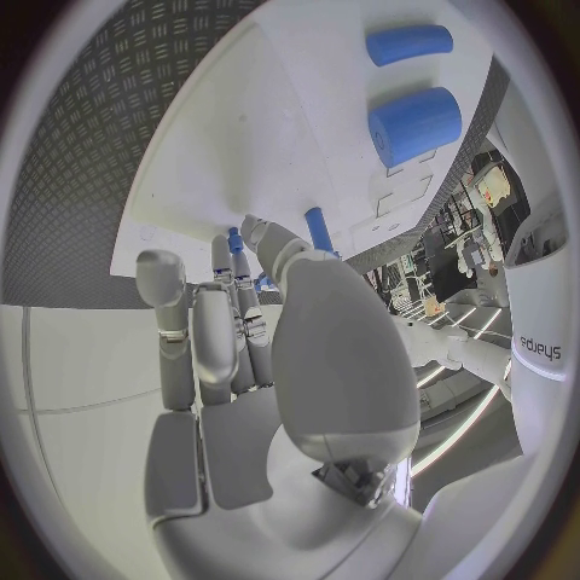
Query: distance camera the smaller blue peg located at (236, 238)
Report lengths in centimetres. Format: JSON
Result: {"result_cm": 13.3}
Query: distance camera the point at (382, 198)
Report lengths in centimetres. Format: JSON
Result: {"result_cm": 13.7}
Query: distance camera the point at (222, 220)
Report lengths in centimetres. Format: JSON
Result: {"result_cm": 12.7}
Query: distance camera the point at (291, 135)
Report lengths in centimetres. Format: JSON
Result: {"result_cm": 8.2}
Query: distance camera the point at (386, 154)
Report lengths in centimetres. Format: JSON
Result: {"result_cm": 7.8}
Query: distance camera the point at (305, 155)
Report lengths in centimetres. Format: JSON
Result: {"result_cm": 9.7}
